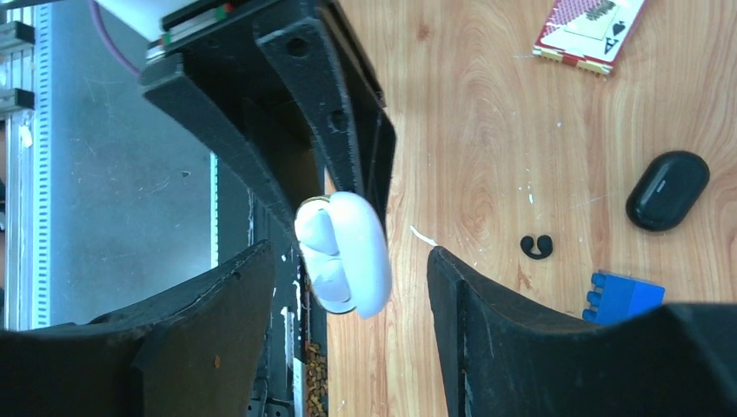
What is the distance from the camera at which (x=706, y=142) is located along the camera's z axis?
29.4 centimetres

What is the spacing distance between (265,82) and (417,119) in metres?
0.25

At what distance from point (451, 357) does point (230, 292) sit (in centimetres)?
6.5

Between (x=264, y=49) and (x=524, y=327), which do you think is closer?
(x=524, y=327)

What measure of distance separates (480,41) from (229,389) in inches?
14.40

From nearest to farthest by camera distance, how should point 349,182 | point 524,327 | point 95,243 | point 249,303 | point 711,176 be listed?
point 524,327 → point 249,303 → point 349,182 → point 711,176 → point 95,243

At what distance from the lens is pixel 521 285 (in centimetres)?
34.2

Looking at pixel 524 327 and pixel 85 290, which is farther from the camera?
pixel 85 290

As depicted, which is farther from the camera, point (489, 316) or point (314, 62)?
point (314, 62)

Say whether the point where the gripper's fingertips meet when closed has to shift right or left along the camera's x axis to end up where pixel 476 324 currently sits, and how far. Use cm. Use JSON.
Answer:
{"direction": "right", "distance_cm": 3.1}

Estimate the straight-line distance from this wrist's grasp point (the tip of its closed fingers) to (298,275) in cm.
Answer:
29.6

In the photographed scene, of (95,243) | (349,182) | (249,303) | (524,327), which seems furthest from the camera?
(95,243)

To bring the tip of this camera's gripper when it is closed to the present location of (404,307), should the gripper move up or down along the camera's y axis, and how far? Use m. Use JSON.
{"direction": "down", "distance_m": 0.085}

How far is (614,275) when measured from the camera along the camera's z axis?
0.949 ft

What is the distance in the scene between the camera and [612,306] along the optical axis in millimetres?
288

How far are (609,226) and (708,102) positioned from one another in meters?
0.12

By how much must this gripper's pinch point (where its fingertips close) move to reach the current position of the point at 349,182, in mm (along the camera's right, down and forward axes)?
(0, -28, 8)

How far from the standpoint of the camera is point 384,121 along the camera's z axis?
19.0 cm

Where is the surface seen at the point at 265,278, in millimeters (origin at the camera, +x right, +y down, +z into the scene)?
(-36, 26, 134)

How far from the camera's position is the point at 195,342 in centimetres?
7.9

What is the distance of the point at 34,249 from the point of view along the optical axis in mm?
612

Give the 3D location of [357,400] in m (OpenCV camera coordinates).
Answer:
(-0.008, 0.209, 0.399)

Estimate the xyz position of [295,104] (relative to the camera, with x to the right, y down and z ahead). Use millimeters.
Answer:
(-32, -47, 174)

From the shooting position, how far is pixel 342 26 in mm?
148

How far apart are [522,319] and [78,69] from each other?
0.73 meters

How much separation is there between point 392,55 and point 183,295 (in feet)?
1.17

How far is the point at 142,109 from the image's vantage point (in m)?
0.52
